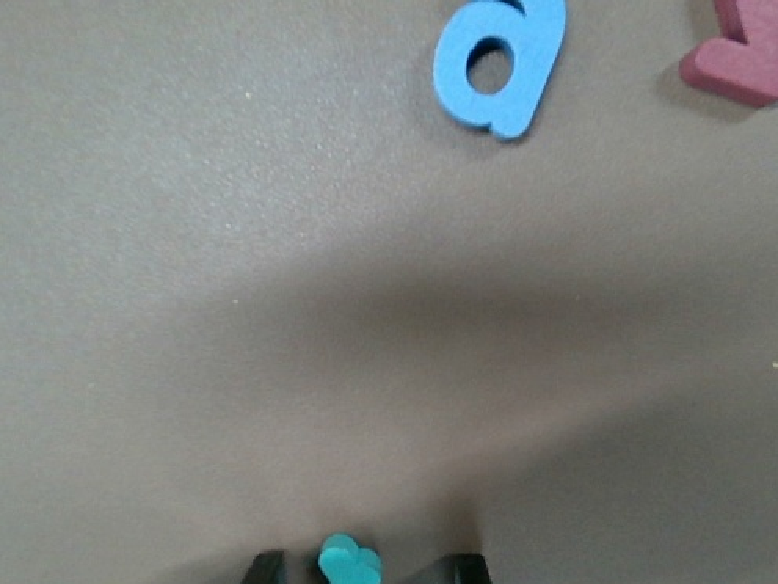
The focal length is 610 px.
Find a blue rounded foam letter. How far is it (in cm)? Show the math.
Location: (518, 11)
Edges: (448, 26), (553, 67)
Size in the image = √((553 - 448)² + (67 - 26)²) = 113 px
True size ≈ 2.3 cm
Distance = focal length · true size / size in the image = 610 · 2.3 / 113 = 12.4 cm
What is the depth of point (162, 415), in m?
0.148
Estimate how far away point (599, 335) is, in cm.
14.5
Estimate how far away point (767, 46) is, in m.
0.125
